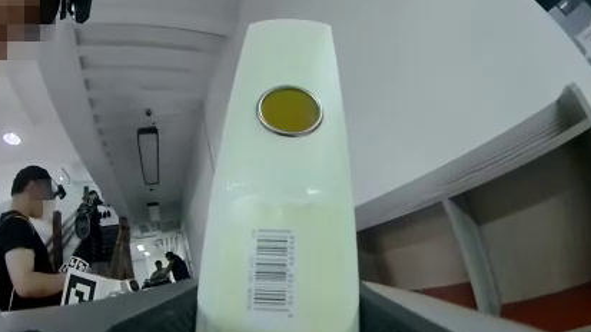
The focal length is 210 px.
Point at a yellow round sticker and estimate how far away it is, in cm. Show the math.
Location: (288, 110)
Edges: (256, 111), (322, 111)
Size in pixels = 322 - 256 = 66 px
Actual size: about 3.2 cm
Distance = focal length * actual size / size in pixels = 210 * 3.2 / 66 = 10.2 cm
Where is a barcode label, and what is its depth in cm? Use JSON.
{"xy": [272, 269], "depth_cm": 7.7}
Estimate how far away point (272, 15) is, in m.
0.94
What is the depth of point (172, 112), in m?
2.16
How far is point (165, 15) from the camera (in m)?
1.05
